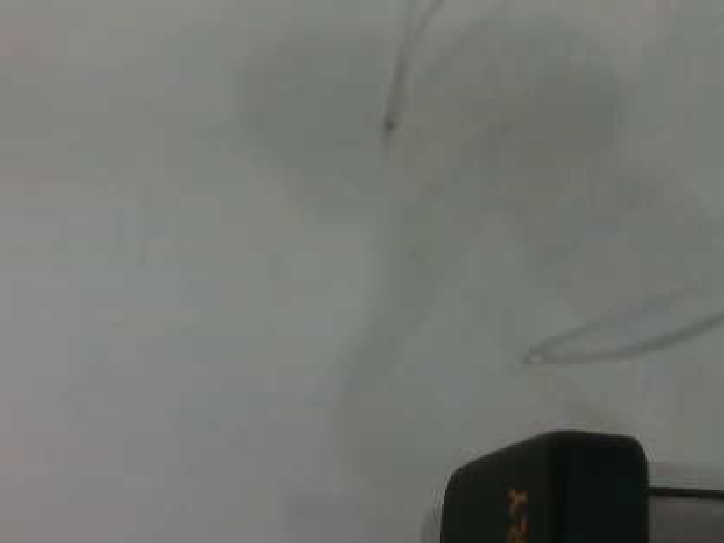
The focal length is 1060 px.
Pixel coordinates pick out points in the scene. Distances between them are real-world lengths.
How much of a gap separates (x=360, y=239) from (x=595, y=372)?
0.243 feet

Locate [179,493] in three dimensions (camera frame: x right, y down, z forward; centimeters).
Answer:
(-4.9, 6.0, 28.7)

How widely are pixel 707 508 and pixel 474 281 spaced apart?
0.081 meters

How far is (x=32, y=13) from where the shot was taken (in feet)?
1.174

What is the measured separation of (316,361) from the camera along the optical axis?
0.291 m

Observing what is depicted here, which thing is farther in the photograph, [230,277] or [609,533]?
[230,277]

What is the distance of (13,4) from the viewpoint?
0.361 m

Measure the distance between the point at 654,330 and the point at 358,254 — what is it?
0.081 m

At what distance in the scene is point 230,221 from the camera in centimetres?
31.2

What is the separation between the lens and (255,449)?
28.6 centimetres

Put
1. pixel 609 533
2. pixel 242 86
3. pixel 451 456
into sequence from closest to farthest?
1. pixel 609 533
2. pixel 451 456
3. pixel 242 86

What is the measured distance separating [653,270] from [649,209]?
1.7cm

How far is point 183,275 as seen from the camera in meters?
0.310

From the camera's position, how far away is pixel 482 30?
314mm

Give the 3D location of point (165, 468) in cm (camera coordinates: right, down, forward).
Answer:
(-5.4, 5.4, 29.0)

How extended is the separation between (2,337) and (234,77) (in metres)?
0.105

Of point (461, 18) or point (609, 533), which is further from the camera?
point (461, 18)

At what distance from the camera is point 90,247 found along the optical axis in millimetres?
321

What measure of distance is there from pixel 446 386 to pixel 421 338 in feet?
0.048

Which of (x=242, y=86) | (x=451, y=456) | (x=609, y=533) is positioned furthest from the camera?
(x=242, y=86)

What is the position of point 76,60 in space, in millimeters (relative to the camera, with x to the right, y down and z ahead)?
(-93, -69, 346)

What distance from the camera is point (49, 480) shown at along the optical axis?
29.7 centimetres

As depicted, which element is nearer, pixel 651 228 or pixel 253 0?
pixel 651 228
